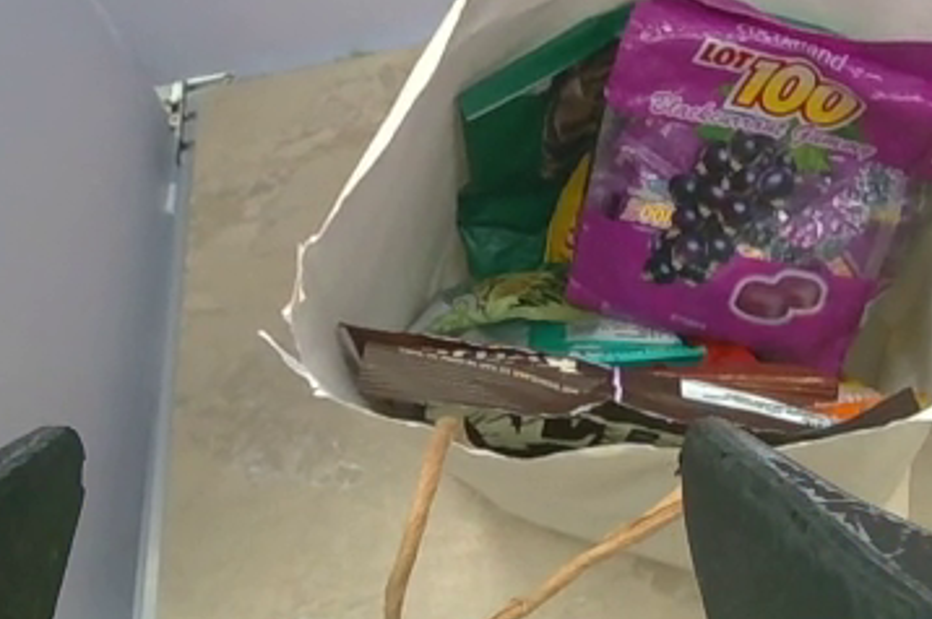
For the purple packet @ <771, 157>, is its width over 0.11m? Yes.
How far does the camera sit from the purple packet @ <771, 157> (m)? It's 0.425m away.
